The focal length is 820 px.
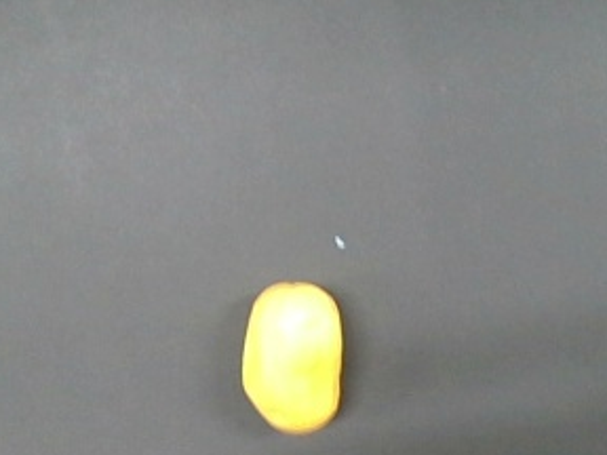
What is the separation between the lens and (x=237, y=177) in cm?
51.8

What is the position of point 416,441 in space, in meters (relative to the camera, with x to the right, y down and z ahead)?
(0.074, 0.141, 0.528)

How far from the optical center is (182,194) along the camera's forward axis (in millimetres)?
517

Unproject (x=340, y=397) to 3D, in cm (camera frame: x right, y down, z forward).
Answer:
(2.4, 11.1, 52.6)

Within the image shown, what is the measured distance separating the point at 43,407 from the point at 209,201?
0.173 metres

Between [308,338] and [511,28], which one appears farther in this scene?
[511,28]

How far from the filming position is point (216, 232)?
0.519 metres

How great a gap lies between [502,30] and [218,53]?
0.576 ft

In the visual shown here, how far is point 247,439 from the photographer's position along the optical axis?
1.722 ft

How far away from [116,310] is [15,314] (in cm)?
6.5

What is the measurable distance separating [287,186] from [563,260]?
0.598 feet

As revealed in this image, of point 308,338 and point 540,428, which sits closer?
point 308,338

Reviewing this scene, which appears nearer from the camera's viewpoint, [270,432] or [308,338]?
[308,338]

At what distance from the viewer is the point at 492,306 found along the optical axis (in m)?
0.526

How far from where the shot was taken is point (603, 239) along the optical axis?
0.525m

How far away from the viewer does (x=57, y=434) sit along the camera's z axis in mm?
521

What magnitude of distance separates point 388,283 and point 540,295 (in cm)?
9.8

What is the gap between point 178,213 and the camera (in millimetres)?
518

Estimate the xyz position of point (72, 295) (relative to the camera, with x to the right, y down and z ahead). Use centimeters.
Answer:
(-14.8, 4.4, 51.8)

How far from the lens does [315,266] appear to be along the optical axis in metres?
0.522

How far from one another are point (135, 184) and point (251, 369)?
138 mm
